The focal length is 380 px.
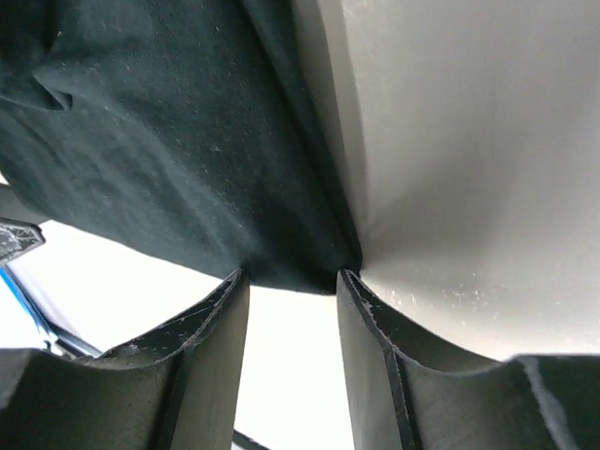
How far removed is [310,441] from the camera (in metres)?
0.28

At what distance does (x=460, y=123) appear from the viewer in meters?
0.10

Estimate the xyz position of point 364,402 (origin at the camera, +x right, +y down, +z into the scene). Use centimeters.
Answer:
(1.5, 4.3, 9.1)

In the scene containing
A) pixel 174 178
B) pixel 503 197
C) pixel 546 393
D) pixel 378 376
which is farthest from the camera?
pixel 174 178

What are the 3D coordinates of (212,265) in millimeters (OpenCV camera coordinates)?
(-39, 18, 169)

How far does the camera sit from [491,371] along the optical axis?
39 mm

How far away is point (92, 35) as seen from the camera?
0.13 m

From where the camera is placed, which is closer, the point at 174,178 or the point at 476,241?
the point at 476,241

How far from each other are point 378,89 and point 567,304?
84 mm

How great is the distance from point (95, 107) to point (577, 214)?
6.80 inches

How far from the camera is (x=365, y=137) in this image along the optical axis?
0.12 meters

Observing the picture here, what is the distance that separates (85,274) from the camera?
35.1 cm

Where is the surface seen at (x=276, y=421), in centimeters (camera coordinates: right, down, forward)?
(-1.8, 15.4, 29.6)

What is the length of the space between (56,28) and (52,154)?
0.08 meters

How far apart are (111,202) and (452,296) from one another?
161 mm

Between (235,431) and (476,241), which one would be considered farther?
(235,431)

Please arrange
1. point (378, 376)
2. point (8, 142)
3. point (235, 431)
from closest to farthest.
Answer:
point (378, 376) → point (8, 142) → point (235, 431)

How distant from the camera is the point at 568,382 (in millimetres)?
32

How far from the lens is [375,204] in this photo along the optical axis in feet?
0.42

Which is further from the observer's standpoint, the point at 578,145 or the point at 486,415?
the point at 578,145

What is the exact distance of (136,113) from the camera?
0.13 meters

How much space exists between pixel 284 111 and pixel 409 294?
8.1 centimetres

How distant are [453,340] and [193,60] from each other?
0.439ft
